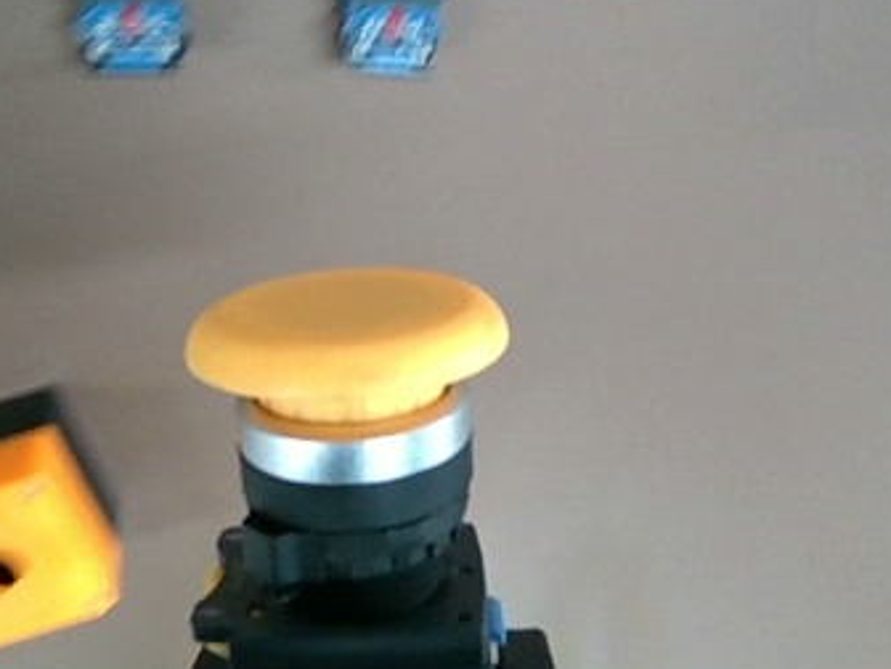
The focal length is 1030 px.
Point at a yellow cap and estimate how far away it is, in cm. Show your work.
Position in the image: (359, 343)
Opposite edges: (186, 345), (505, 345)
Span in the image = 505 - 186 = 319 px
True span ~ 4.0 cm
Distance from the camera = focal length * true span / span in the image = 1030 * 4.0 / 319 = 12.9 cm
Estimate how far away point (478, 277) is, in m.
0.466
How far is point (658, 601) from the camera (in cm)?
60.9
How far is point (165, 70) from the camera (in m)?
0.365
